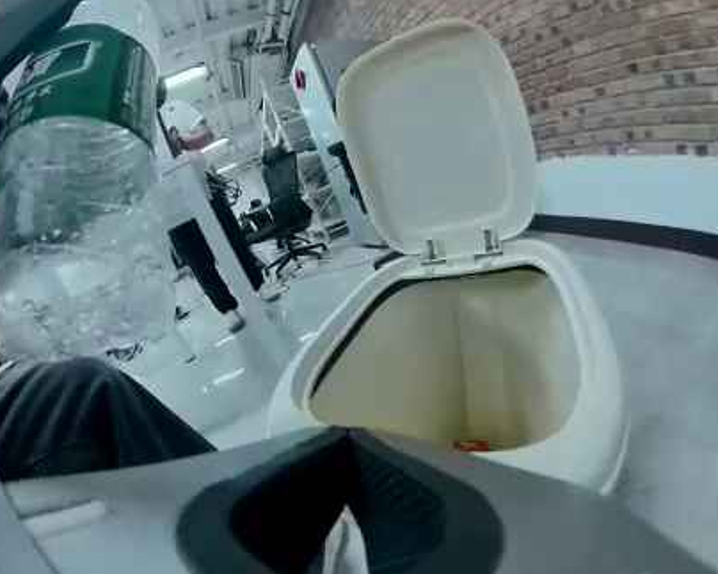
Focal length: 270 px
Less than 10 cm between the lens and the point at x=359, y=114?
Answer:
no
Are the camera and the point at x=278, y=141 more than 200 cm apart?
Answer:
yes
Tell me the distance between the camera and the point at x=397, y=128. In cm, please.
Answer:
27.1
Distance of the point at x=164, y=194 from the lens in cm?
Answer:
60.0
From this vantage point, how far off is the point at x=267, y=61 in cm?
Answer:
282.3
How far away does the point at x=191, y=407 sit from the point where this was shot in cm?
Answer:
94.6
